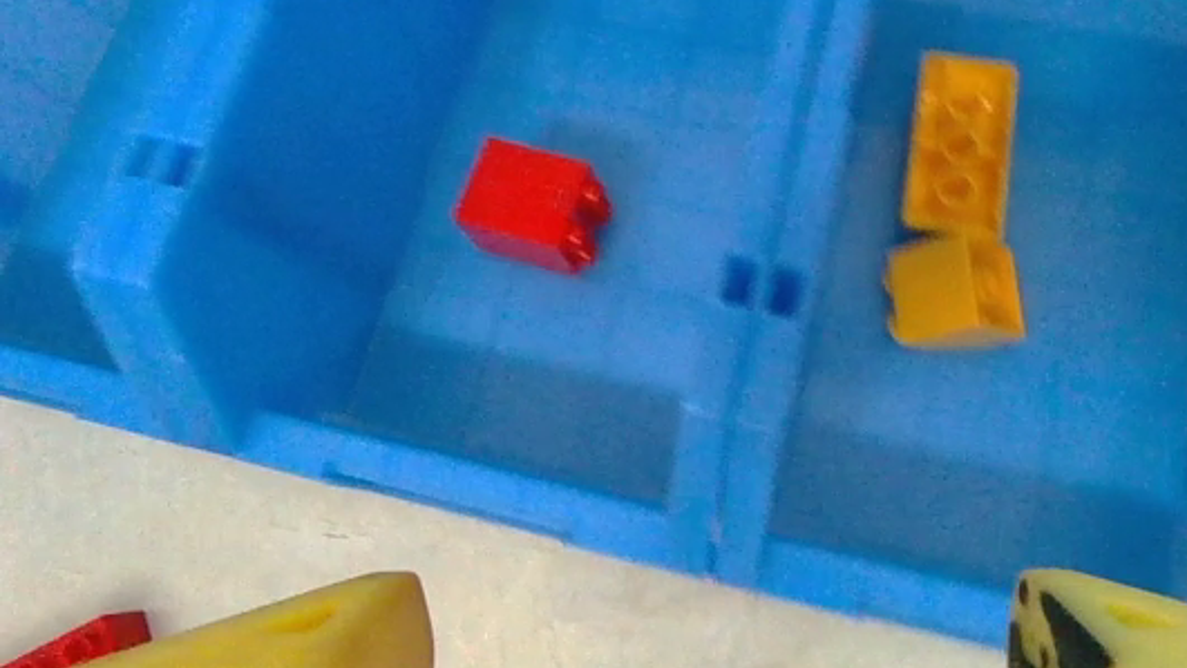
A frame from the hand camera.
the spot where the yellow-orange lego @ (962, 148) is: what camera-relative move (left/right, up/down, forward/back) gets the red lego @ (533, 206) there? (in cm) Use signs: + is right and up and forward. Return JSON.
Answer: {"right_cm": 14.4, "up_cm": 2.0, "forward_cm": 0.7}
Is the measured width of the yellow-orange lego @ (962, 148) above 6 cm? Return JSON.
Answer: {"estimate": false}
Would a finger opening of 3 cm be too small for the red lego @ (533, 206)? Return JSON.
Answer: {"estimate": true}
